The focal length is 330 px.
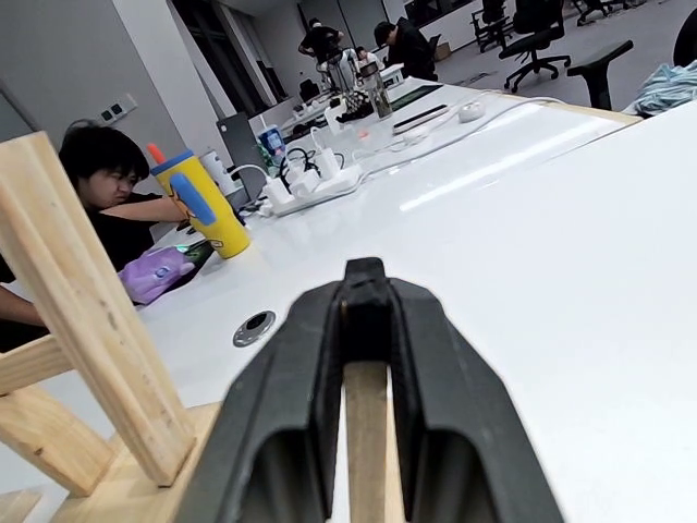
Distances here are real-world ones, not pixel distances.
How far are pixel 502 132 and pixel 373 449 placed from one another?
0.634m

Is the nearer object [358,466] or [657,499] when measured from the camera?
[358,466]

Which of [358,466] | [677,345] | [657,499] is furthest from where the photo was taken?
[677,345]

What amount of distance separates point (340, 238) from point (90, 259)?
37.2 cm

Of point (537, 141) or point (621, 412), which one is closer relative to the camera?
point (621, 412)

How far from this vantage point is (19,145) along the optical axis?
14.2 cm

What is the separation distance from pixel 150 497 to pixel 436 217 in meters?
0.398

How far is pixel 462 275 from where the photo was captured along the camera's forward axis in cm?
31.7

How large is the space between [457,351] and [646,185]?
36.1 cm

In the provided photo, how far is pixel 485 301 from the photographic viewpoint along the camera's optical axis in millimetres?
276

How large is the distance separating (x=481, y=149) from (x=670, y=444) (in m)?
0.510

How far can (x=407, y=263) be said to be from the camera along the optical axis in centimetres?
37.6

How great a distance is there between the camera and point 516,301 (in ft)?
0.860

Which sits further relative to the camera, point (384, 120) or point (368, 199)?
point (384, 120)

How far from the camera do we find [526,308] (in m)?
0.252

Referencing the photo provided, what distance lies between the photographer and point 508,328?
0.245 m

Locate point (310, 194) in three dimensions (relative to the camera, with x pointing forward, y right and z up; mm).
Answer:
(716, -92, 179)

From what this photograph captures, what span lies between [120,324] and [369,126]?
1.229 metres

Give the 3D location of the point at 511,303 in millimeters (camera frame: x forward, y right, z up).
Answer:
(263, 126, -21)

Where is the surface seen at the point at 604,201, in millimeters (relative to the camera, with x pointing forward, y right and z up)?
(315, 239, 72)

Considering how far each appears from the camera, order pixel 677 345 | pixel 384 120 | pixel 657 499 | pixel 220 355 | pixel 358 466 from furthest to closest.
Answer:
pixel 384 120, pixel 220 355, pixel 677 345, pixel 657 499, pixel 358 466

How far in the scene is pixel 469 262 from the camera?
0.327m

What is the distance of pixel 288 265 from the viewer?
0.521 metres
